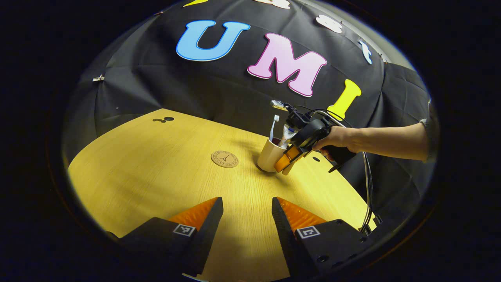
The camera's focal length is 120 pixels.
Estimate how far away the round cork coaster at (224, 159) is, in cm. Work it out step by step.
Actual size: about 9.2 cm
Opposite edges: (210, 154), (238, 163)
Apparent size = sqrt((238 - 210)^2 + (163 - 154)^2) = 29 px
Depth = focal length * actual size / apparent size = 120 * 9.2 / 29 = 38.1 cm
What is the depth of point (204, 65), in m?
0.43
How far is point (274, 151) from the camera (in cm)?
35.5
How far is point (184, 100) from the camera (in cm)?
54.7
